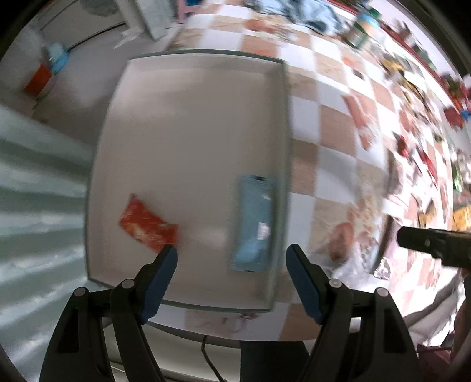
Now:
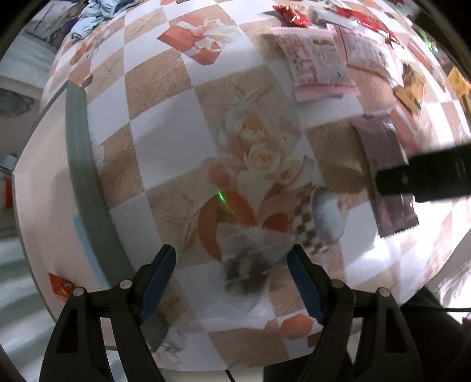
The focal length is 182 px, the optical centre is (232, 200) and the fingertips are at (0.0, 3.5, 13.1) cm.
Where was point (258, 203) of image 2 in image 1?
[356, 235]
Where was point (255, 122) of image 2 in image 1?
[370, 198]
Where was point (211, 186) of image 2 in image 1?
[345, 217]
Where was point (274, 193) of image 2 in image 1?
[363, 234]
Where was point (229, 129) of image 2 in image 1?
[361, 194]
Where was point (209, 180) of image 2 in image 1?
[346, 214]
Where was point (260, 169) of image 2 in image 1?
[362, 220]
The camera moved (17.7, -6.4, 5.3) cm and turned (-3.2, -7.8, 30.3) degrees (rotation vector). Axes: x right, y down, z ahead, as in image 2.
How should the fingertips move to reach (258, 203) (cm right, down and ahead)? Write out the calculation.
Same point in image 1: (356, 235)
Lens distortion: too large to triangulate
Depth by eye ≈ 12.5 cm
Right of the camera = (x − centre x) × depth ÷ focal length = (258 − 232) × 12.5 ÷ 182 = 1.8 cm
Down from the camera = (y − centre y) × depth ÷ focal length = (203 − 200) × 12.5 ÷ 182 = 0.2 cm
From the fingertips = (right, down, depth) − fingertips = (1.8, 0.2, 12.5) − (0.0, 3.5, 13.1) = (1.8, -3.3, -0.6) cm
Between the fingers? no
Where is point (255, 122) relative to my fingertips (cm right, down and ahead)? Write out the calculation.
Same point in image 1: (370, 198)
Lens distortion: too large to triangulate
Depth by eye ≈ 12.3 cm
Right of the camera ≈ 1.7 cm
Down from the camera ≈ -5.7 cm
From the fingertips = (right, down, depth) − fingertips = (1.7, -5.7, 12.3) − (0.0, 3.5, 13.1) = (1.7, -9.2, -0.8) cm
Between the fingers? no
